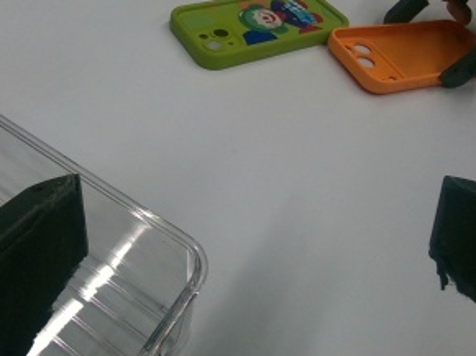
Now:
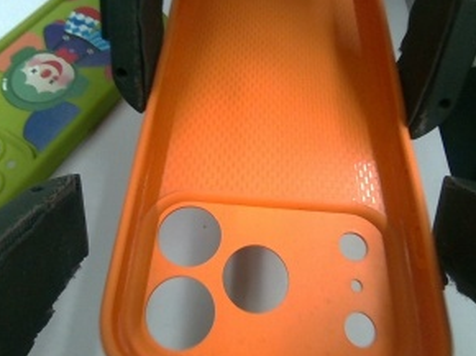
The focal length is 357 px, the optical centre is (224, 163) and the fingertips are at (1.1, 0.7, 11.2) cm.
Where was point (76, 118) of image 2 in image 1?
[274, 41]
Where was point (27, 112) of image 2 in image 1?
[248, 28]
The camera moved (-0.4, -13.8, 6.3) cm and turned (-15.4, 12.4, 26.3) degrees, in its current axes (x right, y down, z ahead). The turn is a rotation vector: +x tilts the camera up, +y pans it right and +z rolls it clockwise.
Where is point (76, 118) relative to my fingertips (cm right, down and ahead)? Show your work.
In image 1: (274, 41)
Lens distortion: small
Without the rotation = (274, 41) rotated by (15.4, -12.4, -26.3) degrees = (107, -72)
Parallax in y = -72 - 118 = -190 px
Pixels from centre = -72 - 163 = -235 px
Depth = (focal length * move down - pixels from centre * move ahead) / parallax = (357 * (-13.8) - (-235) * 6.3) / (-190) = (-4926.6 - (-1480.5)) / (-190) = -3446.1 / (-190) = 18.1 cm
Right of the camera = (x - centre x) * depth / focal length = (76 - 224) * 18.1 / 357 = -7.5 cm
Down from the camera = (y - centre y) * depth / focal length = (118 - 163) * 18.1 / 357 = -2.3 cm
Offset = (right, down, depth) - fingertips = (-7.5, -2.3, 18.1) - (1.1, 0.7, 11.2) = (-8.6, -3.0, 6.9) cm
Between the fingers? no
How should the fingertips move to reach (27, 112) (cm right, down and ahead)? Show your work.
In image 1: (248, 28)
Lens distortion: small
Without the rotation = (248, 28) rotated by (15.4, -12.4, -26.3) degrees = (71, -77)
Parallax in y = -77 - 112 = -189 px
Pixels from centre = -77 - 163 = -240 px
Depth = (focal length * move down - pixels from centre * move ahead) / parallax = (357 * (-13.8) - (-240) * 6.3) / (-189) = (-4926.6 - (-1512)) / (-189) = -3414.6 / (-189) = 18.1 cm
Right of the camera = (x - centre x) * depth / focal length = (27 - 224) * 18.1 / 357 = -10.0 cm
Down from the camera = (y - centre y) * depth / focal length = (112 - 163) * 18.1 / 357 = -2.6 cm
Offset = (right, down, depth) - fingertips = (-10.0, -2.6, 18.1) - (1.1, 0.7, 11.2) = (-11.1, -3.3, 6.9) cm
Between the fingers? no
